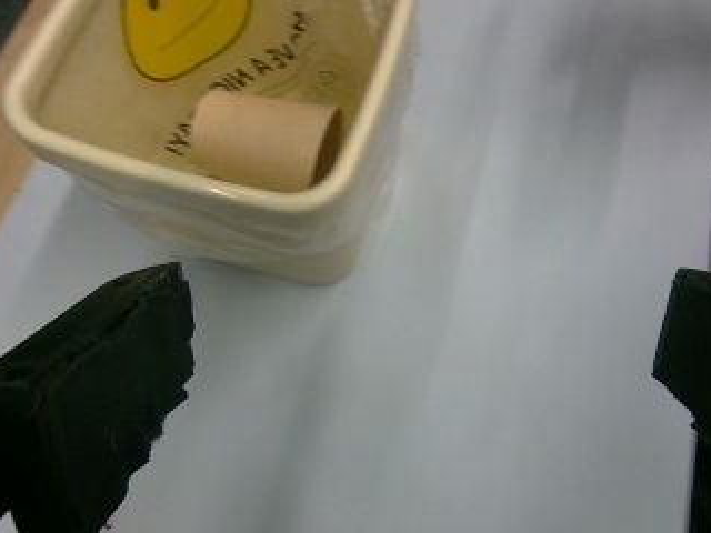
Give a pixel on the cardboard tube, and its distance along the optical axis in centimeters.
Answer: (265, 138), 29 cm
